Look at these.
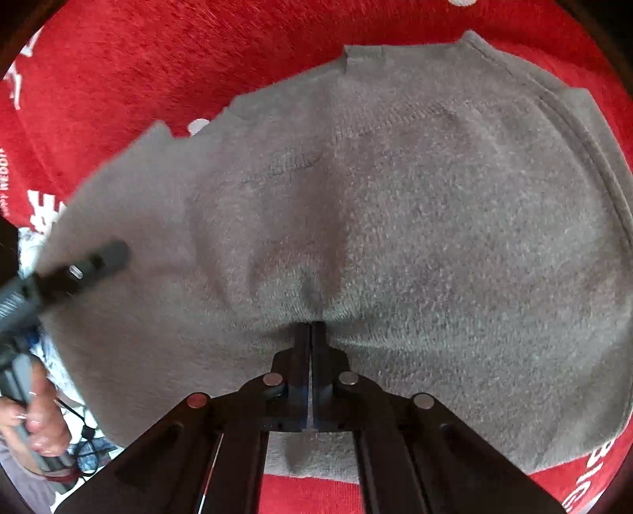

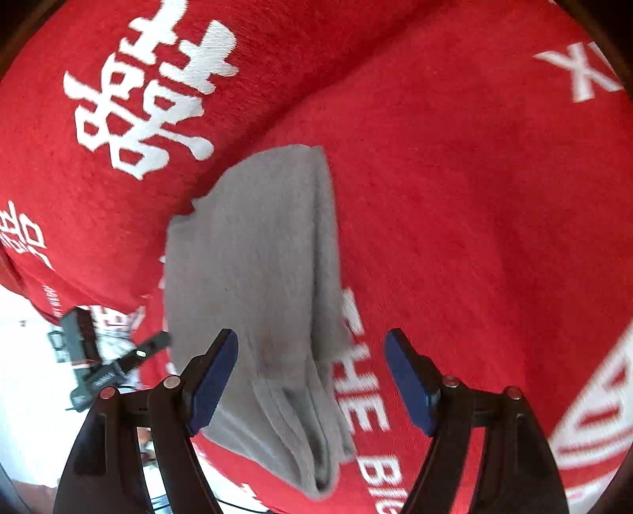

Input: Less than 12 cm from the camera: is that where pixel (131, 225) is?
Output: No
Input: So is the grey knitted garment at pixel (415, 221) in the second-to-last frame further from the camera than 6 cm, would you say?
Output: Yes
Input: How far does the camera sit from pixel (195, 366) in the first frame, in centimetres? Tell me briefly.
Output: Its depth is about 12.8 cm.
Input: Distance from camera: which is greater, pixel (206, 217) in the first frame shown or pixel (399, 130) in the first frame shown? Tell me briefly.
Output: Pixel (206, 217) in the first frame shown is the more distant one.
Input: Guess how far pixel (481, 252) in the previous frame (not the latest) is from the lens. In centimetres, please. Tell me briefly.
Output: Pixel (481, 252) in the previous frame (not the latest) sits about 9.4 cm away.
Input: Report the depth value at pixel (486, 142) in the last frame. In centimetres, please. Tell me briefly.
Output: Roughly 11.3 cm from the viewpoint.
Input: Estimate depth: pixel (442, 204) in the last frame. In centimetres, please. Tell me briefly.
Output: It's about 14.1 cm away.
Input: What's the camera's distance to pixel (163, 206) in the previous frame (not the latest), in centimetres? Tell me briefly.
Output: Looks like 16.7 cm.
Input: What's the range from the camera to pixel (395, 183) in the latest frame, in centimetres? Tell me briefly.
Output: Somewhere near 15.9 cm.
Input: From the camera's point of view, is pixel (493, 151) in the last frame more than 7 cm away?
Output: Yes
